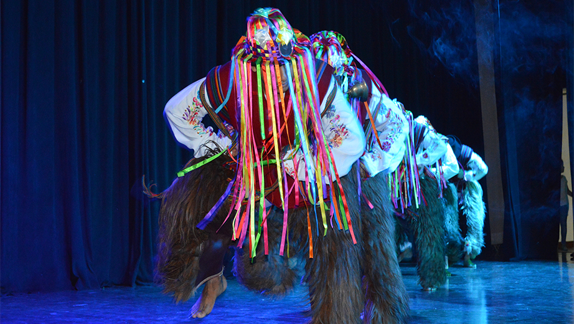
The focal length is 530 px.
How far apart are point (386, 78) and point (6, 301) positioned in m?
4.11

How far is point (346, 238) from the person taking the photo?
5.52 feet

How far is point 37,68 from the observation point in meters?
3.30

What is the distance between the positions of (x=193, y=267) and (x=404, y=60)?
4465 mm

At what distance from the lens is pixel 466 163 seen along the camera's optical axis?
461 cm

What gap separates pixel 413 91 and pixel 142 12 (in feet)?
10.4

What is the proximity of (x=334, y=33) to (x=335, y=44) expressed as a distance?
0.11 metres

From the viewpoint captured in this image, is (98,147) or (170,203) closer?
(170,203)

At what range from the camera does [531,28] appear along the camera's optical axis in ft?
17.5

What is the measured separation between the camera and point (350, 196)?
1.74 m

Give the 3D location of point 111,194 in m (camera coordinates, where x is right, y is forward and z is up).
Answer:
(-1.19, 3.57, -0.22)

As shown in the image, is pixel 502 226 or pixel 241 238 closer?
pixel 241 238

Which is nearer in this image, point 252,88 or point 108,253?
point 252,88

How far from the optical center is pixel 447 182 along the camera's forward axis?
3885 millimetres

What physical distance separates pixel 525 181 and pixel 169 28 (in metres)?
3.90

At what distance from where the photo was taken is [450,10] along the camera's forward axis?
18.1 feet

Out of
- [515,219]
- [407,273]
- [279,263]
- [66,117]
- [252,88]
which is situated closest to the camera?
[252,88]

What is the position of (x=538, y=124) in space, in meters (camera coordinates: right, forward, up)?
(2.59, 5.45, 0.39)

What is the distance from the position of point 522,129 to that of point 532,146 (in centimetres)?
20

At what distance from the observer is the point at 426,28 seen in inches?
223

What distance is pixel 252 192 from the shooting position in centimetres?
167

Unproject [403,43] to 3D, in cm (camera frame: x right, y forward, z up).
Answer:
(126, 574, 129)

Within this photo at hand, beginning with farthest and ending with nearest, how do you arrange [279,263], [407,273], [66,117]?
[407,273]
[66,117]
[279,263]
